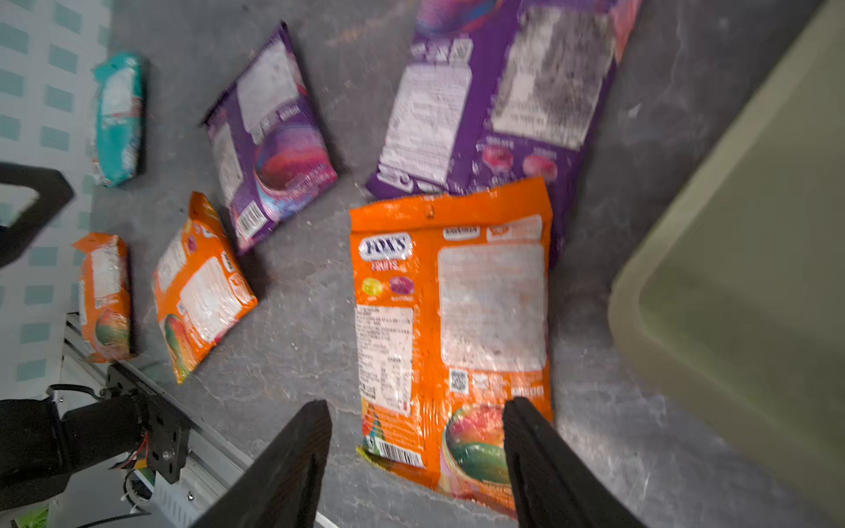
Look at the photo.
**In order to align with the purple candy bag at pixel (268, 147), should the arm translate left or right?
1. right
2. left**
2. left

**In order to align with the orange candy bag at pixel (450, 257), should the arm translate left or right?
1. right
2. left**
1. right

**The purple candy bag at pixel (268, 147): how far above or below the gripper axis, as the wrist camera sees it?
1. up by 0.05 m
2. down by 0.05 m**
1. up by 0.05 m

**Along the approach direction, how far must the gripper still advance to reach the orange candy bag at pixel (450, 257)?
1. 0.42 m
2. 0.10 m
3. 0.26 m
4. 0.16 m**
2. 0.10 m

